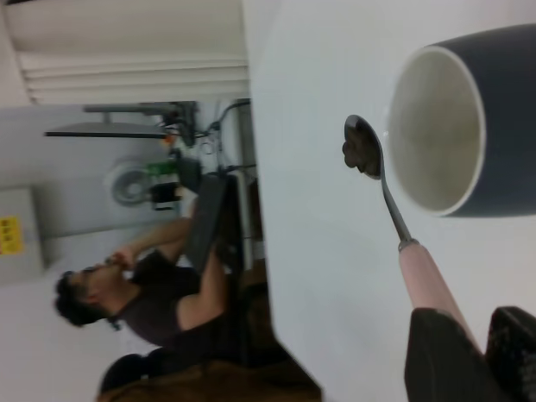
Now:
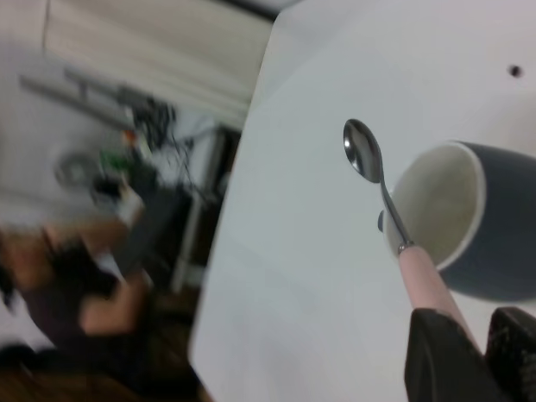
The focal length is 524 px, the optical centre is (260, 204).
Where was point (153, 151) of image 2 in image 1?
[190, 146]
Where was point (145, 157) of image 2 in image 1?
[185, 154]
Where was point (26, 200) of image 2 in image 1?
[99, 230]
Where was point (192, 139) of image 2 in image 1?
[217, 123]
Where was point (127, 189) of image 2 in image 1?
[181, 189]
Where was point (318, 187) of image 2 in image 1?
[335, 132]
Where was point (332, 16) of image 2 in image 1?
out of view
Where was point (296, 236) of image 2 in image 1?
[332, 190]
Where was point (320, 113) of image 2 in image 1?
[310, 53]
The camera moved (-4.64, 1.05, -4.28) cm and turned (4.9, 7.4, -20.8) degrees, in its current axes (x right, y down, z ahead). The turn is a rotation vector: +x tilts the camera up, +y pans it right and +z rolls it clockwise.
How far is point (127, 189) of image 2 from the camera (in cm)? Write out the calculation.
In image 1: (181, 189)
Lens distortion: small
Without the rotation = (181, 189) rotated by (-4.9, -7.4, 20.8) degrees = (114, 193)
Parallax in x = 114 - 127 = -13 px
Pixels from centre = 114 - 260 = -146 px
Depth = (focal length × move right - pixels from centre × move ahead) / parallax = (524 × (-4.64) - (-146) × (-4.28)) / (-13) = (-2431.36 - 624.88) / (-13) = -3056.24 / (-13) = 235.1 cm
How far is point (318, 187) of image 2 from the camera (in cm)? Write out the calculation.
In image 1: (335, 132)
Lens distortion: small
Without the rotation = (335, 132) rotated by (-4.9, -7.4, 20.8) degrees = (280, 196)
Parallax in x = 280 - 318 = -38 px
Pixels from centre = 280 - 260 = 20 px
Depth = (focal length × move right - pixels from centre × move ahead) / parallax = (524 × (-4.64) - 20 × (-4.28)) / (-38) = (-2431.36 - (-85.6)) / (-38) = -2345.76 / (-38) = 61.7 cm
